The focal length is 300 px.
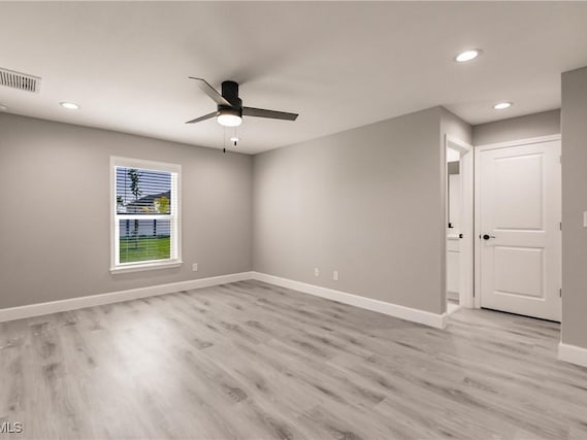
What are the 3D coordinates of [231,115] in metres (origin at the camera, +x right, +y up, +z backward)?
(-0.56, 0.94, -2.66)

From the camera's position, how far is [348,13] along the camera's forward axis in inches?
76.0

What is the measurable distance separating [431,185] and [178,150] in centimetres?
404

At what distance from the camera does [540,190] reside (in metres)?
3.90

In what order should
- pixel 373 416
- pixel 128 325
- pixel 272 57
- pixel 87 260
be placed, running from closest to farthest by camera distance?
pixel 373 416 < pixel 272 57 < pixel 128 325 < pixel 87 260

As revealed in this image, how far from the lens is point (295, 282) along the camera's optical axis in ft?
17.4

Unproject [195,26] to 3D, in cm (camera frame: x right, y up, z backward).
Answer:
(-68, 134, -202)

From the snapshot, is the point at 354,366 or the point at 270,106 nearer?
the point at 354,366

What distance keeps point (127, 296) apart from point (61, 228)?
53.4 inches

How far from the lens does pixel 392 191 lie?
158 inches

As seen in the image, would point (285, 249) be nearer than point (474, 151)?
No

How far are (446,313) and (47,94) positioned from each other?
5.13 meters

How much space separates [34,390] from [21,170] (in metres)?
2.92

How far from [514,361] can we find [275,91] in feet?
11.2

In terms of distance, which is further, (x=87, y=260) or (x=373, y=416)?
(x=87, y=260)

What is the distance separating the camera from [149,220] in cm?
485

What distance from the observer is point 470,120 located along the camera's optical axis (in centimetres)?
414

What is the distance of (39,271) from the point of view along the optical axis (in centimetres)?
378

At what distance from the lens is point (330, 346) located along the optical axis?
9.71ft

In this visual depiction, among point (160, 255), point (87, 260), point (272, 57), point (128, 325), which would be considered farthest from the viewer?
point (160, 255)

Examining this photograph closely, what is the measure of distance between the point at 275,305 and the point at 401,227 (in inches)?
81.3

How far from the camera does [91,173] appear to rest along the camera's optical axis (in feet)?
13.8

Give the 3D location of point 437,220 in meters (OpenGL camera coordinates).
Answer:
(1.70, 0.00, -3.58)
